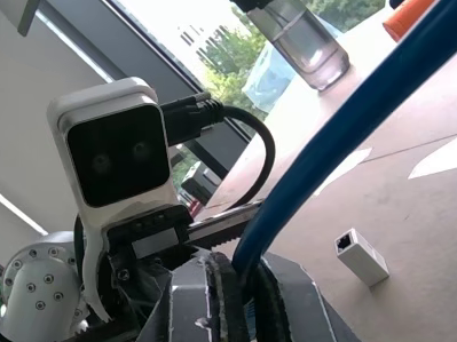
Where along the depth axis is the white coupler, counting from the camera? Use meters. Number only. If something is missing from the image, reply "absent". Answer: 0.295
